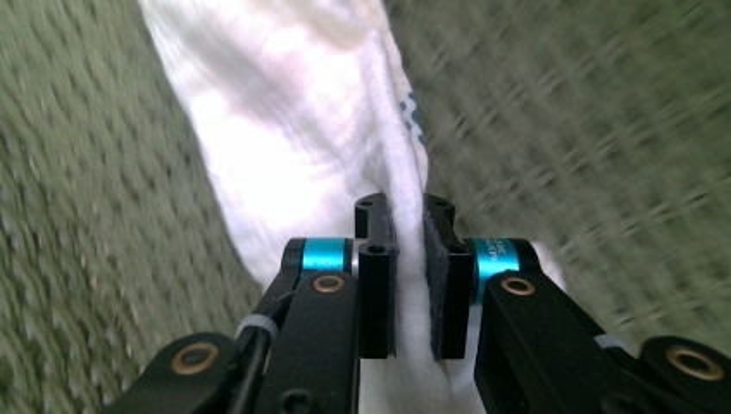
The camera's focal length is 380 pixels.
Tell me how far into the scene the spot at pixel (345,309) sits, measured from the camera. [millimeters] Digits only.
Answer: 64
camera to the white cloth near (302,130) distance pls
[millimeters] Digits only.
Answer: 121
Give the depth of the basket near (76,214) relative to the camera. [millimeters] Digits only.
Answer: 161
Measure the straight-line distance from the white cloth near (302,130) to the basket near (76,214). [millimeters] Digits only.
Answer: 116
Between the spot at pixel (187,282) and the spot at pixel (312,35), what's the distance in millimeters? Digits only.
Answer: 108
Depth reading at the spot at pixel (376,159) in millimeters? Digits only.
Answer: 107
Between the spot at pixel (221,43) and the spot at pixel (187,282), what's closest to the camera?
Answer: spot at pixel (221,43)
